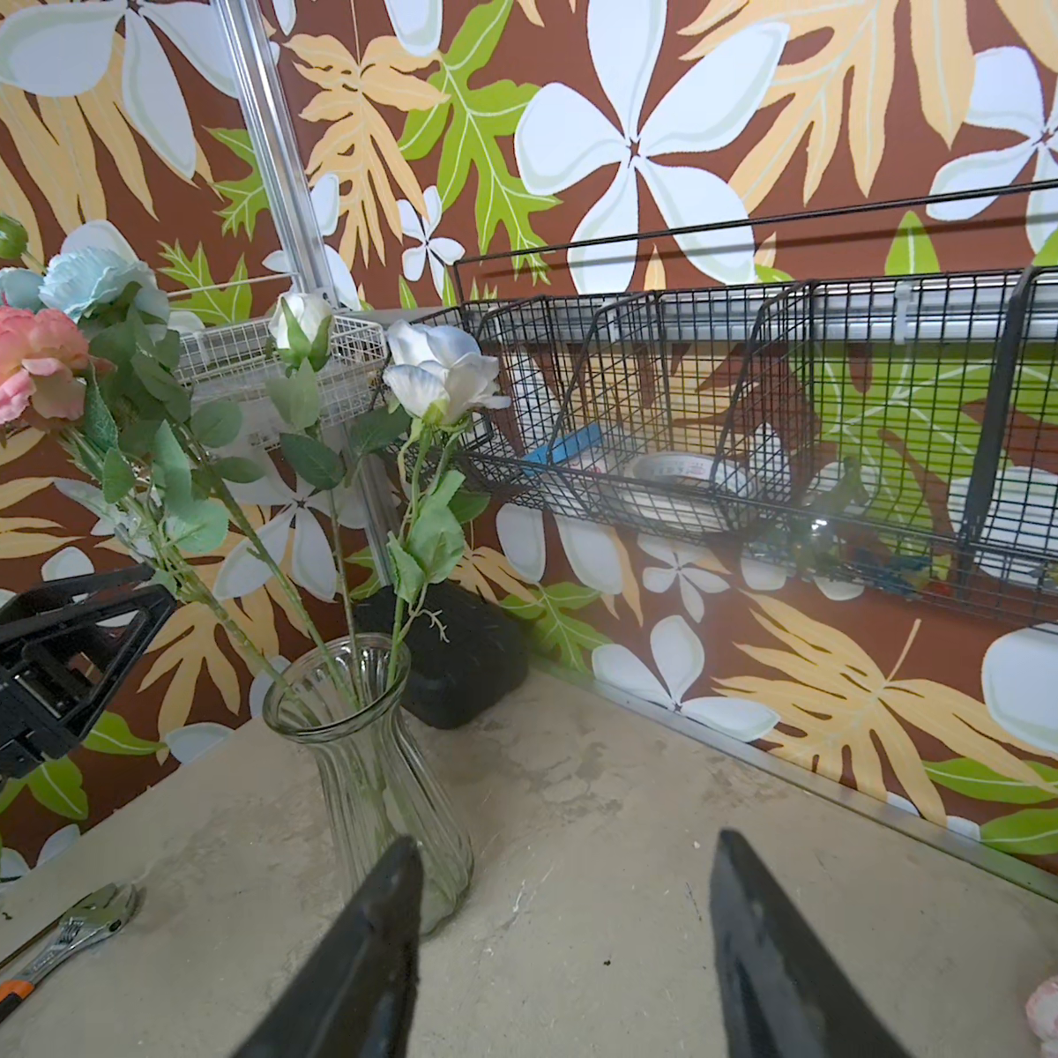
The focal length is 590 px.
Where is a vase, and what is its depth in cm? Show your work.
Location: (385, 799)
Edges: (319, 649), (443, 920)
Size in pixels = sqrt((443 - 319)^2 + (920 - 649)^2) = 298 px
Physical size: about 22.9 cm
Depth = focal length * physical size / size in pixels = 590 * 22.9 / 298 = 45.3 cm
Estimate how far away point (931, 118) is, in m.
0.33
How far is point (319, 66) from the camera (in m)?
0.61
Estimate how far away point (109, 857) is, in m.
0.58
